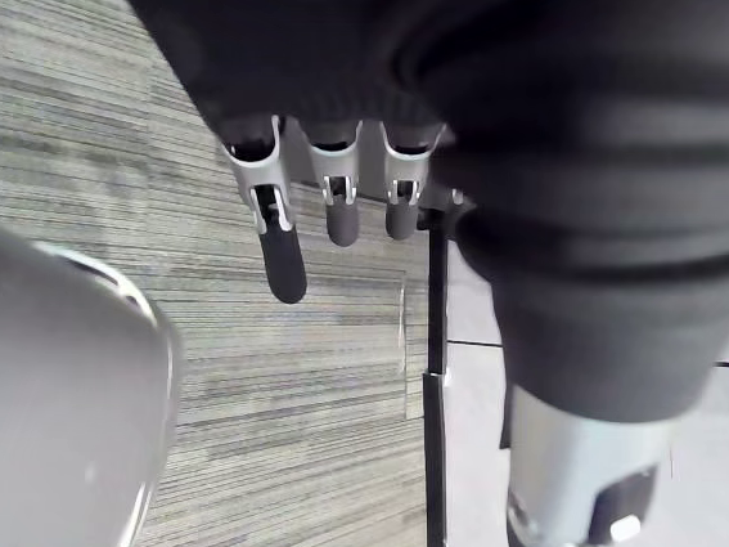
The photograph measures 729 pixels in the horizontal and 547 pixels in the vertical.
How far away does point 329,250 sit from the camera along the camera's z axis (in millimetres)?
702

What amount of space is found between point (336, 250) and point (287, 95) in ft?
2.044

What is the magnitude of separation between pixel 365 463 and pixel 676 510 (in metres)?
0.485

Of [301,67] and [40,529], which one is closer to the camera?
[301,67]

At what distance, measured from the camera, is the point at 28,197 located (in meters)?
0.472

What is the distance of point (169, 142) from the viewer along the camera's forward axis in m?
0.559

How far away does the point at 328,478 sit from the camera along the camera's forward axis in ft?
2.258

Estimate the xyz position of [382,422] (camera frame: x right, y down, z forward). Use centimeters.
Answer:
(3.7, 29.9, 76.5)

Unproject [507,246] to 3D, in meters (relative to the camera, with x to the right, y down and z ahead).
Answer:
(0.025, -0.004, 0.067)

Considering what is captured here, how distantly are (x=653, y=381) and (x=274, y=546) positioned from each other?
2.404 feet

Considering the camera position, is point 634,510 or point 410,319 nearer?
point 634,510

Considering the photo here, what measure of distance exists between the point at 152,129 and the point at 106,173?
85mm

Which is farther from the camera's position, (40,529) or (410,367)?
(410,367)

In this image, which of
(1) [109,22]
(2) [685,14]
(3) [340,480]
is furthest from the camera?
(3) [340,480]

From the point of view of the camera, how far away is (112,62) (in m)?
0.525

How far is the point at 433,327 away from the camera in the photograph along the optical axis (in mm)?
846

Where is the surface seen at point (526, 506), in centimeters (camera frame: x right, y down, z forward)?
(3.8, 5.5, 8.8)

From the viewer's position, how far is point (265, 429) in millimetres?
623

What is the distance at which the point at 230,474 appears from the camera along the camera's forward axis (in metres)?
0.590

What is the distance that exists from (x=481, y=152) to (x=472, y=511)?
870mm

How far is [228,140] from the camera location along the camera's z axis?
0.107m

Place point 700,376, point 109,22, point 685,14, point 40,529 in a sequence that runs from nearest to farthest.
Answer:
point 685,14 < point 700,376 < point 40,529 < point 109,22

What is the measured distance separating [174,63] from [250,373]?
0.583 metres
